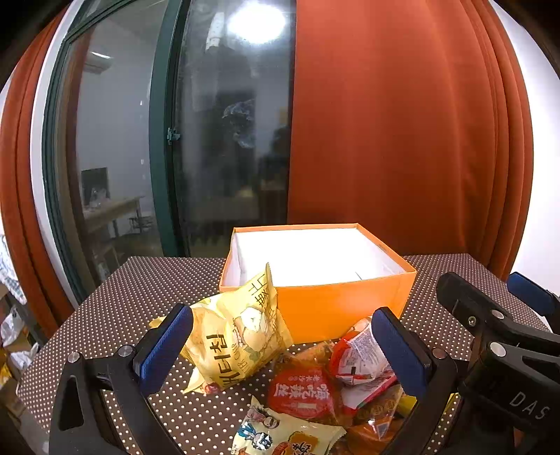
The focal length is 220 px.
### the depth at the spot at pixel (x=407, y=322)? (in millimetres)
Roughly 346 millimetres.

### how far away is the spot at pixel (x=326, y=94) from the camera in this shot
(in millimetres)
Estimated at 409 millimetres.

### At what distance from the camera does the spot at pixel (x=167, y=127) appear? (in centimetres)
Approximately 56.6 centimetres.

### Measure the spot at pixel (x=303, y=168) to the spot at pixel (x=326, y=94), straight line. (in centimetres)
Looks like 19.2 centimetres.

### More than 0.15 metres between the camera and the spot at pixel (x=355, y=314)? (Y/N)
Y

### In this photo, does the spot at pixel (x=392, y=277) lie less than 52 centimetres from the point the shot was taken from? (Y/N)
Y

